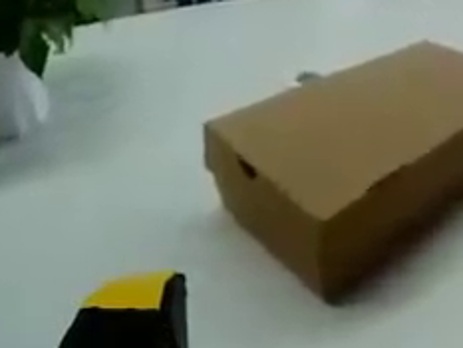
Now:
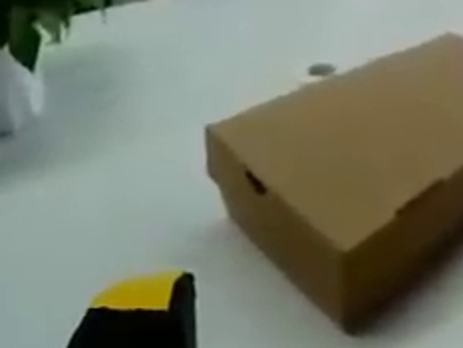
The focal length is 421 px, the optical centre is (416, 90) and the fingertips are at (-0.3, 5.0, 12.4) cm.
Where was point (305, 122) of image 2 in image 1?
[292, 119]
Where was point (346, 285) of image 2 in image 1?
[324, 255]
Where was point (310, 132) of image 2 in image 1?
[296, 126]
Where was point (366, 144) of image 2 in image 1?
[344, 135]
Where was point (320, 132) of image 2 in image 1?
[304, 126]
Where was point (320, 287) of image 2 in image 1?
[302, 260]
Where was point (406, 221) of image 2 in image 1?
[377, 199]
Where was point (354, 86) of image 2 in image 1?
[336, 88]
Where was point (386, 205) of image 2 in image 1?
[359, 184]
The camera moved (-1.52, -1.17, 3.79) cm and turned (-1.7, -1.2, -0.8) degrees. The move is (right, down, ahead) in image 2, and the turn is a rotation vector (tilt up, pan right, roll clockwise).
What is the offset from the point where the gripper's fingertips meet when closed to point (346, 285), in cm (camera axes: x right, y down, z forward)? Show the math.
In image 1: (324, 255)
Lens distortion: too large to triangulate
Depth ~ 21.0 cm
Right of the camera ~ -3.8 cm
Down from the camera ~ 10.6 cm
Offset = (right, down, depth) - fingertips = (-3.8, 10.6, 21.0) - (-0.3, 5.0, 12.4) = (-3.5, 5.6, 8.6) cm
If I closed now, would that point be between the fingertips? no
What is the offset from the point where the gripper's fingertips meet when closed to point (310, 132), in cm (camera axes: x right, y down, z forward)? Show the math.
In image 1: (296, 126)
Lens distortion: small
Without the rotation = (296, 126) rotated by (1.7, 1.2, 0.8) degrees = (305, 112)
Parallax in y = 112 - 132 = -20 px
Pixels from centre = 112 - 90 = 22 px
Depth = (focal length * move down - pixels from centre * move ahead) / parallax = (421 * (-1.17) - 22 * 3.79) / (-20) = (-492.57 - 83.38) / (-20) = -575.95 / (-20) = 28.8 cm
Right of the camera ~ -7.4 cm
Down from the camera ~ 2.9 cm
Offset = (right, down, depth) - fingertips = (-7.4, 2.9, 28.8) - (-0.3, 5.0, 12.4) = (-7.1, -2.1, 16.4) cm
If I closed now, would that point be between the fingertips? no
